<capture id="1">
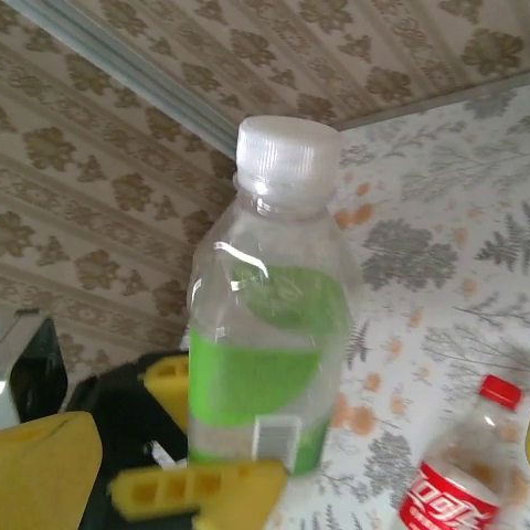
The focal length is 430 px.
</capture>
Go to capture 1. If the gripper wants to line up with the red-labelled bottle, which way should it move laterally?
right
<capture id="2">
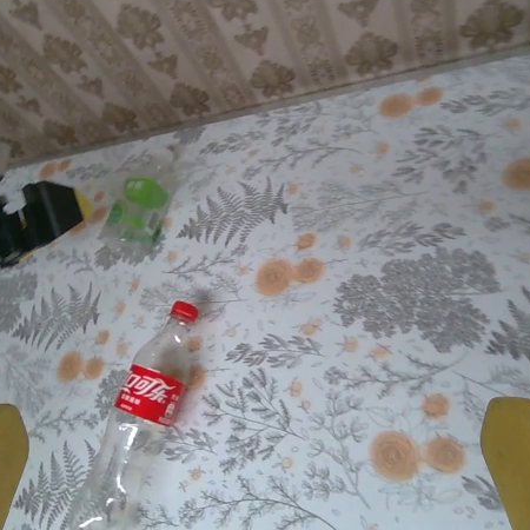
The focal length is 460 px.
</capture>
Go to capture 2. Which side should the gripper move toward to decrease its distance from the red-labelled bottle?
left
